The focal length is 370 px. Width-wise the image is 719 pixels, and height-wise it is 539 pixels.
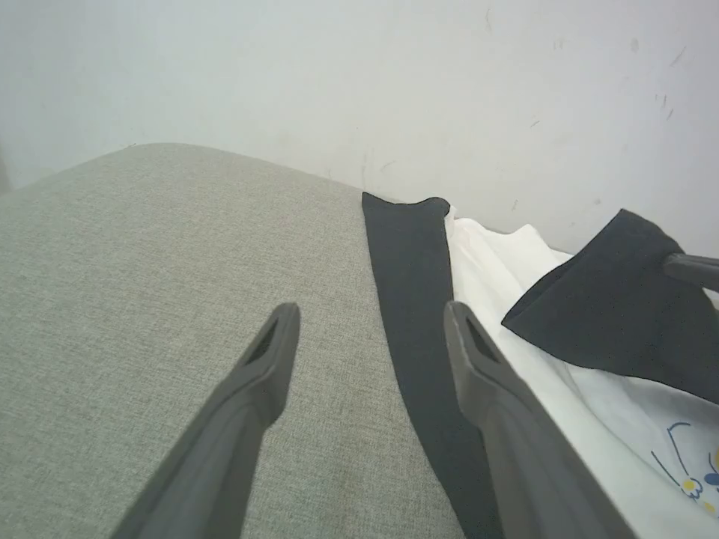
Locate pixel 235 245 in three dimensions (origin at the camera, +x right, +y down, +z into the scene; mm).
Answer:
(-96, -19, 293)

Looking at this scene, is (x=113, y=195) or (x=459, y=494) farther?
(x=113, y=195)

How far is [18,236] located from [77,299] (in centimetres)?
9.6

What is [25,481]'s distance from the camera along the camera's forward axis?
150 millimetres

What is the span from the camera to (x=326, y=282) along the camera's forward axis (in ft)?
0.90

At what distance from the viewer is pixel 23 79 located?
677 millimetres

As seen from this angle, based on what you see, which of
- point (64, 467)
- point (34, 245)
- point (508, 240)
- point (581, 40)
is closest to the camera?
point (64, 467)

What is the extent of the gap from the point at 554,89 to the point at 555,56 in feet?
0.14

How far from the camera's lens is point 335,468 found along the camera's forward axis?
0.17 meters

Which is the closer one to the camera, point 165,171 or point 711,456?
point 711,456

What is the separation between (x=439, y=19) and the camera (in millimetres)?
487

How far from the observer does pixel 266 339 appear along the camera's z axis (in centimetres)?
8.9

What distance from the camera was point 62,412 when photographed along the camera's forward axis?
0.566 ft

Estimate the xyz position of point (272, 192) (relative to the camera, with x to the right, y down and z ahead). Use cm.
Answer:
(-9.3, -8.2, 39.9)

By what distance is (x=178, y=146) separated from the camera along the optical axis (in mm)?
496

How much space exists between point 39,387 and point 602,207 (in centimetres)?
70.7

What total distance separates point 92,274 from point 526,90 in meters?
0.56

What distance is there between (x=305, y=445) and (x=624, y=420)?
0.19 meters

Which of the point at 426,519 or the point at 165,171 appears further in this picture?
the point at 165,171

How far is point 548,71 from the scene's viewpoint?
0.49 meters

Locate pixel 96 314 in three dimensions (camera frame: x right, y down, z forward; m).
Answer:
(-0.150, 0.026, 0.218)

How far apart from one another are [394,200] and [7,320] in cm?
53.7

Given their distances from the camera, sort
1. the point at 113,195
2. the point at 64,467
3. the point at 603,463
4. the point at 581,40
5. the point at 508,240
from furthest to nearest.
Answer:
the point at 581,40, the point at 508,240, the point at 113,195, the point at 603,463, the point at 64,467
